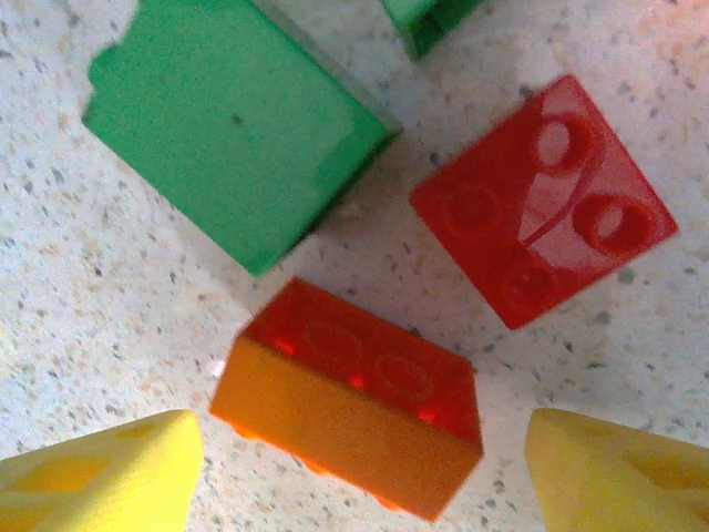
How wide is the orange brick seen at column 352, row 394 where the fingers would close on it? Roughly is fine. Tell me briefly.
I'd put it at 5 centimetres.
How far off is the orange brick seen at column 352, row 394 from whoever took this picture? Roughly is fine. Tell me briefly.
Roughly 8 centimetres.
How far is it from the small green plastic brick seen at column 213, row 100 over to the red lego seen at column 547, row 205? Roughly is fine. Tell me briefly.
Estimated: 6 centimetres.
